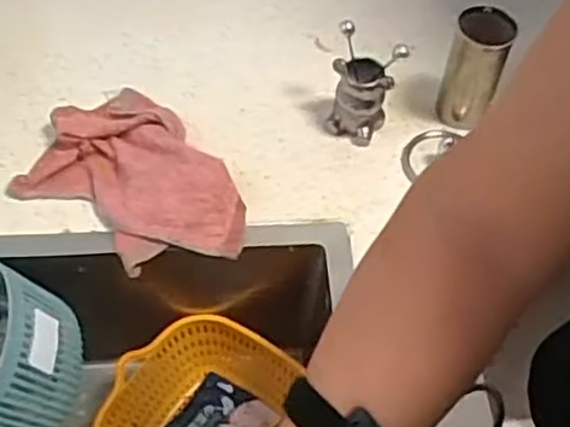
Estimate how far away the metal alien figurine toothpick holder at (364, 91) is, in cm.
74.3
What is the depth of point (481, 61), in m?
0.725
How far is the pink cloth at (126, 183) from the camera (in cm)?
71.3
